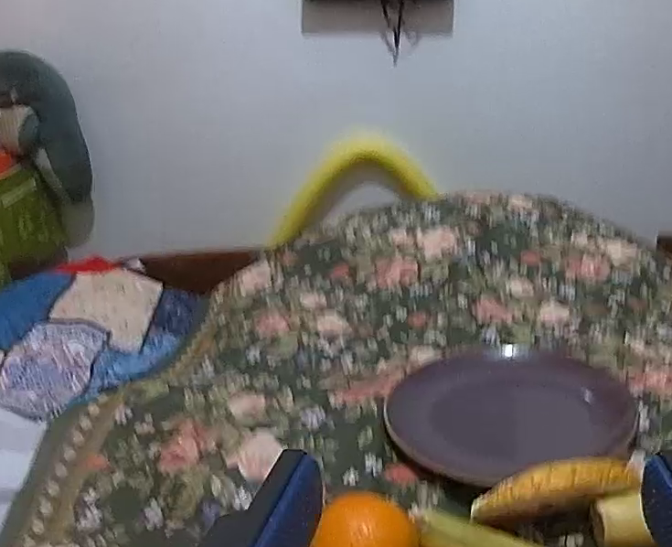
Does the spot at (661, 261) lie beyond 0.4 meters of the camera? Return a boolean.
True
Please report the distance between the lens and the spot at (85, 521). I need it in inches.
14.3 inches
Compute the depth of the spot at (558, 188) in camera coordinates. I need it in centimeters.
156.7 centimeters
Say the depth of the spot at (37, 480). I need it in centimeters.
39.5 centimeters
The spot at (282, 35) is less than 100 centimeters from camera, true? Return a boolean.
False
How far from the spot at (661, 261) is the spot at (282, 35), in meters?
1.169 meters
